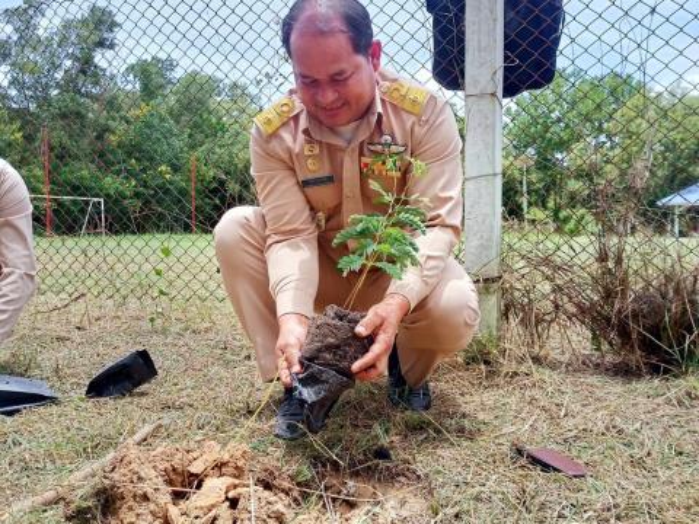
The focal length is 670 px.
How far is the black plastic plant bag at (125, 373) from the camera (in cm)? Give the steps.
Opposite edges: (86, 396), (151, 357)
Physical span: about 28.7 cm
Span in the image = sqrt((151 - 86)^2 + (396 - 357)^2) = 76 px
Depth = focal length * physical span / span in the image = 670 * 28.7 / 76 = 253.0 cm
